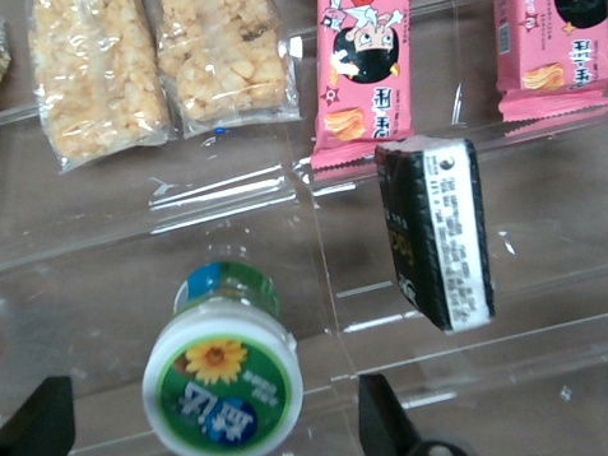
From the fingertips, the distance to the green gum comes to 0.9 cm.
